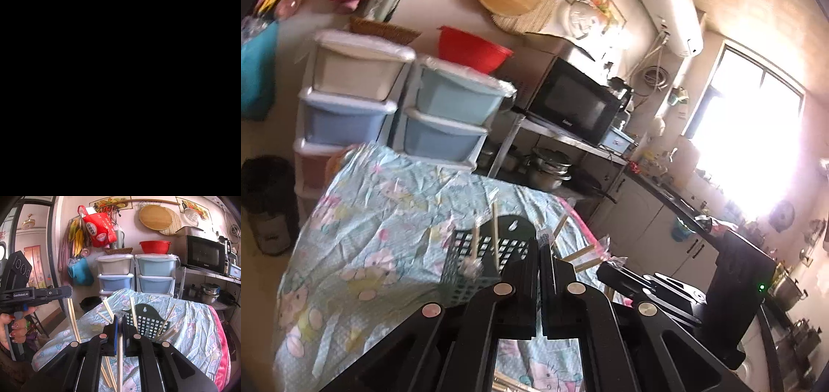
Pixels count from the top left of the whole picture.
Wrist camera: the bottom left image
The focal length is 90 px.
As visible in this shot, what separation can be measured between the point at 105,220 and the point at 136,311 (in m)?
0.942

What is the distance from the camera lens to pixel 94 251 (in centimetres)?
104.0

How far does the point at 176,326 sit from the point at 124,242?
1.044m

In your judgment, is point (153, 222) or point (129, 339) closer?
point (129, 339)

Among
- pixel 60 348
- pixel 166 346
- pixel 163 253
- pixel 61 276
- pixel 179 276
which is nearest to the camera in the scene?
pixel 166 346

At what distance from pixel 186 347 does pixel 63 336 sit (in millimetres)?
530

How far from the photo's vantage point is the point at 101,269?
0.839m

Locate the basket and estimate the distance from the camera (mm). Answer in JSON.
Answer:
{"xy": [150, 324], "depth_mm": 274}

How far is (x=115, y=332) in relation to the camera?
0.275 feet

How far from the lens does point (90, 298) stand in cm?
127.9

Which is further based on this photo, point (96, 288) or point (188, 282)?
point (96, 288)

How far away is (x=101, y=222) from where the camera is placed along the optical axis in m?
0.686

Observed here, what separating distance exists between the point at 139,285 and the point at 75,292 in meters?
1.039

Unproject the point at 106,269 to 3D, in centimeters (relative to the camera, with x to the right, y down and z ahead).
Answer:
(-12.4, -23.2, 81.2)

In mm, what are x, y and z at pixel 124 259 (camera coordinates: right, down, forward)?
(35, -294, 712)

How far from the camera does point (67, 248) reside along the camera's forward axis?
1005 millimetres

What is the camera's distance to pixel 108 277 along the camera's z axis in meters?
0.807

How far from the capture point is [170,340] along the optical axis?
0.292m
